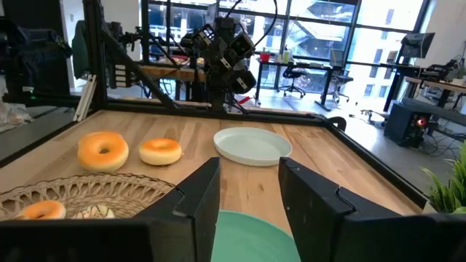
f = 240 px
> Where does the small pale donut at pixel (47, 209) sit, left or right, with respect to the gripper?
Left.
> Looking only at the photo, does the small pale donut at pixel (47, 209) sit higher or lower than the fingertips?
Lower.
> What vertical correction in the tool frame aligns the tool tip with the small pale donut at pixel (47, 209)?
Down 0.136 m.
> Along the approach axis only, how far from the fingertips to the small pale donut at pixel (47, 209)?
0.135 m.
